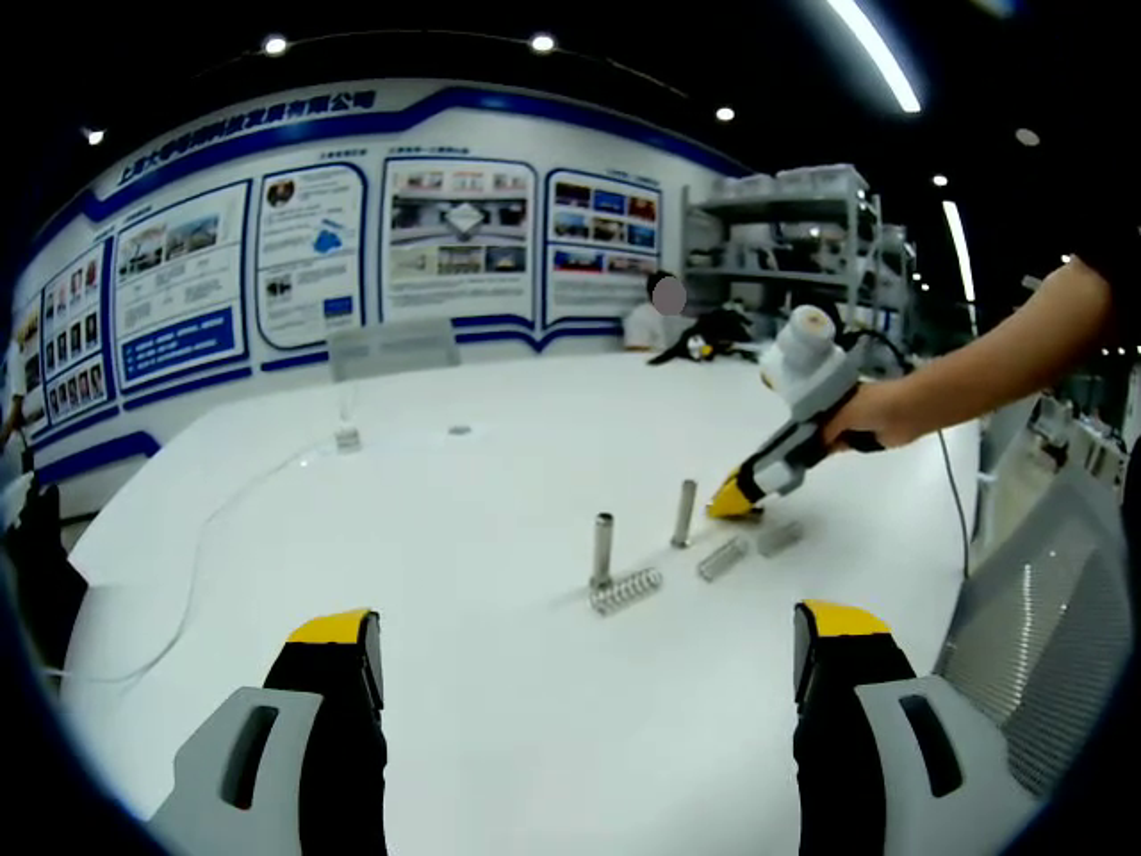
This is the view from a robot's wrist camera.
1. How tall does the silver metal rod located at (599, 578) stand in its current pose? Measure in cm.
5.8cm
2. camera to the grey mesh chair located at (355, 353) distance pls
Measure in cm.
95.0cm
